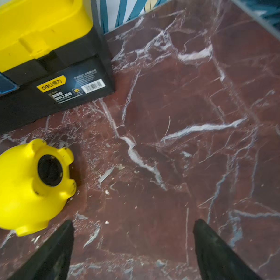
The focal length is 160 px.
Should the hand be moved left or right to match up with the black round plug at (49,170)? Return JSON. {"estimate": "left"}
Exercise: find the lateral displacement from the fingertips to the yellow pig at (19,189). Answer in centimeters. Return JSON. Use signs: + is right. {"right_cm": -13.8}
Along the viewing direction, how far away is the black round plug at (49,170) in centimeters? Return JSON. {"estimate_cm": 22.7}
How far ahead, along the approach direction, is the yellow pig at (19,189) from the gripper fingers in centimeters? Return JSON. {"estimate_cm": 8.1}
